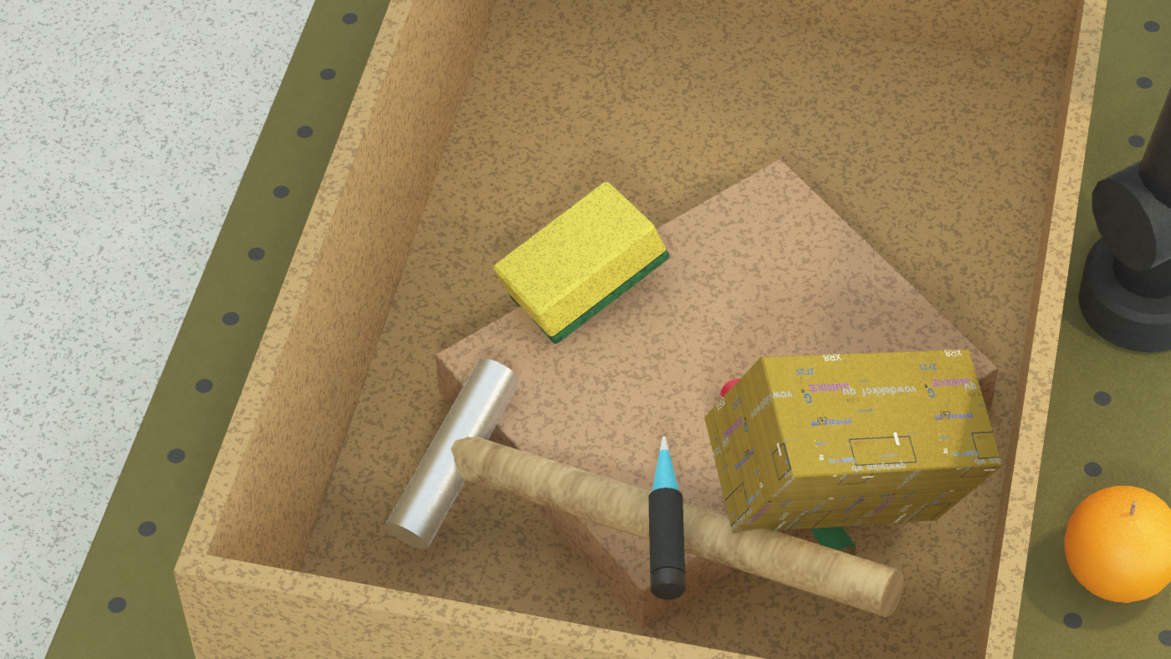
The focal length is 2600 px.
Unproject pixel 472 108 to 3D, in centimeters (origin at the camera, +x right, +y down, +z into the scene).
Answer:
(-7.3, -14.2, 166.5)

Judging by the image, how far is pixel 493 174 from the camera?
1.630 meters

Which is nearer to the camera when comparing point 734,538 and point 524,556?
point 734,538

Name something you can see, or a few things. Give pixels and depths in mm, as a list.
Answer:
- sponge [581,262]: 1488 mm
- box [851,439]: 1309 mm

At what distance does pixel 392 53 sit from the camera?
146.5 centimetres

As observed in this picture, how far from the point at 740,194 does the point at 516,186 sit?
0.487 feet

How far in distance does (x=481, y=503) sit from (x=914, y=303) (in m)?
0.278

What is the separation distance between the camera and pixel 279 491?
1.378 metres

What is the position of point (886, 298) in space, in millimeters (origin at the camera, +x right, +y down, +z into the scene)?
(175, -18, 1515)

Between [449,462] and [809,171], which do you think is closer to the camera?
[449,462]

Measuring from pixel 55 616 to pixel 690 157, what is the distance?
0.879 m

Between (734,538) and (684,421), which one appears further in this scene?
(684,421)

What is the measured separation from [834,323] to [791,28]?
0.279m

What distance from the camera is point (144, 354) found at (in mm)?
2422

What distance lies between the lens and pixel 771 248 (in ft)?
5.052

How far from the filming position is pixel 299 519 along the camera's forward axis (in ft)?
4.697

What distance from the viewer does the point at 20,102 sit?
262.2 centimetres

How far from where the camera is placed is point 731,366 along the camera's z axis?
1486mm
